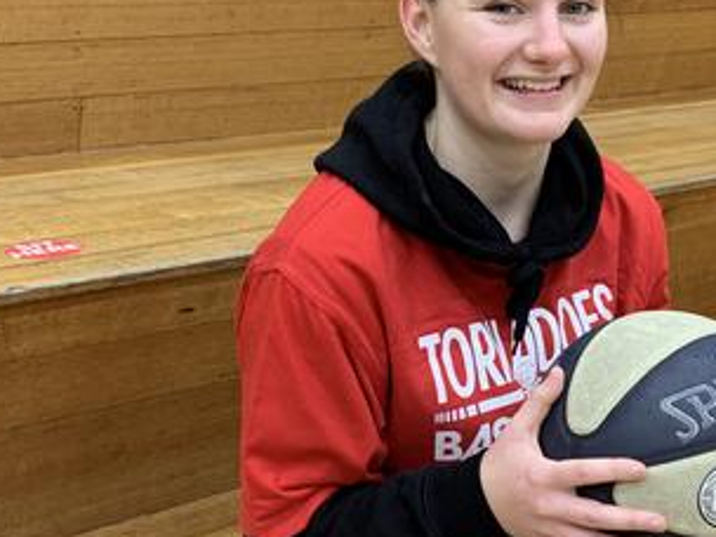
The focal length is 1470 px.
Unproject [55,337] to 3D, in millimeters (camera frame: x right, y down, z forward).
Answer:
(-283, 66, 1405)

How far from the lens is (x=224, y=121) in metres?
2.02

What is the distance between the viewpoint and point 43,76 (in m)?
1.85

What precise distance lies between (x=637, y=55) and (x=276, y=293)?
1.69m

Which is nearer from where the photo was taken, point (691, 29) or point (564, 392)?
point (564, 392)

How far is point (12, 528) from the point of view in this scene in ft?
4.72

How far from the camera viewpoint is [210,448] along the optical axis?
5.09ft

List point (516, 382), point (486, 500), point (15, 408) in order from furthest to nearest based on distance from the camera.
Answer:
point (15, 408), point (516, 382), point (486, 500)

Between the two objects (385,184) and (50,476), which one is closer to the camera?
(385,184)

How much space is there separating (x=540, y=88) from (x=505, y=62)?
0.10ft

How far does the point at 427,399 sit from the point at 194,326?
1.79 feet

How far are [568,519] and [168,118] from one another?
1233 millimetres

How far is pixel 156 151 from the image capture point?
6.37 feet

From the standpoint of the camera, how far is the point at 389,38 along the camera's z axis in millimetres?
2148

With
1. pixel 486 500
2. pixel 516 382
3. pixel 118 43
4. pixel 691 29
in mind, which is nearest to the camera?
pixel 486 500

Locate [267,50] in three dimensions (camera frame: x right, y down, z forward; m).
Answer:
(-0.12, -0.29, 2.04)

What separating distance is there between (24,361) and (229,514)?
0.28m

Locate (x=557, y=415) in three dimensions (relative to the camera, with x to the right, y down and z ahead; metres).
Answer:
(0.12, 0.09, 0.90)

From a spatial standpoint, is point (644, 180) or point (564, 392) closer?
point (564, 392)

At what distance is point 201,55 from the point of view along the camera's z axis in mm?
1977

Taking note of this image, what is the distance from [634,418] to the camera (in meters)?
0.87

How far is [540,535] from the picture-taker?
86 cm

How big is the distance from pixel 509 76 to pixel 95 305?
59cm
